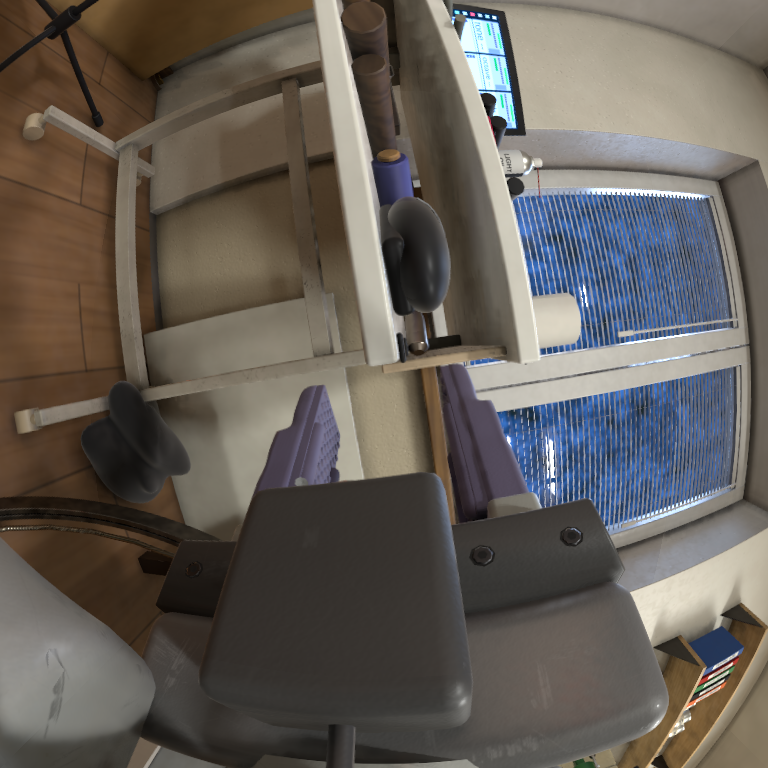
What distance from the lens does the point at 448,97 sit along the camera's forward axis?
0.909 ft

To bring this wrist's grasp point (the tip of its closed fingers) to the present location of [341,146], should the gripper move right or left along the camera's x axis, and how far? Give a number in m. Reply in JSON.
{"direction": "left", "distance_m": 0.023}

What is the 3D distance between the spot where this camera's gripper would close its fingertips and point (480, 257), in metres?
0.22

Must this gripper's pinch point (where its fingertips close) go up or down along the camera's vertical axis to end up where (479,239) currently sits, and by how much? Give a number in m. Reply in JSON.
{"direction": "up", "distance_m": 0.137}

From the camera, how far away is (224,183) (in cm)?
81.8

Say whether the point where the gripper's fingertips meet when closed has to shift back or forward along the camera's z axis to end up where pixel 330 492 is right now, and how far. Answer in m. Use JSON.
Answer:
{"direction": "back", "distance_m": 0.104}

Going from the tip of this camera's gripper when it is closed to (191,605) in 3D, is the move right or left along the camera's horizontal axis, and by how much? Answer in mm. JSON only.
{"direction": "left", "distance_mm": 41}

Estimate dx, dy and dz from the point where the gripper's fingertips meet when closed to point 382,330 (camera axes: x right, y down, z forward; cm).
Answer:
(-0.2, -3.3, 1.3)

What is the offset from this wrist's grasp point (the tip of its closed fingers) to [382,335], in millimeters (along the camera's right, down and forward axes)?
(-2, -30, 13)

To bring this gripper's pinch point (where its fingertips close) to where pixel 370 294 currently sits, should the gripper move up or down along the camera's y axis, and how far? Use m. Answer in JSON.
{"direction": "up", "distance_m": 0.050}

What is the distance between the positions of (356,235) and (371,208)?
0.02 m

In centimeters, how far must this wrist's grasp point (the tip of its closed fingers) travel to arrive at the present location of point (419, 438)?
73.1

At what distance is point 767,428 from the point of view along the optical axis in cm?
88.4

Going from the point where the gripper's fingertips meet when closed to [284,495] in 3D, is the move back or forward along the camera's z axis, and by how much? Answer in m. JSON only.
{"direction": "back", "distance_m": 0.103}

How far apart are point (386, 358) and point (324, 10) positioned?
233 millimetres

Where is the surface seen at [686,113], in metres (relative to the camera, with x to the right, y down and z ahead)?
(0.949, -0.849, 0.671)

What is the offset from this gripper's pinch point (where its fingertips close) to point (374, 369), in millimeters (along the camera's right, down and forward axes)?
(-23, -42, 708)

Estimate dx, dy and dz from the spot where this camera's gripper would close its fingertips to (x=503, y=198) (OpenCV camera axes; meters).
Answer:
(0.088, -0.147, 0.088)

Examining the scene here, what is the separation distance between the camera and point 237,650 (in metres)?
0.03
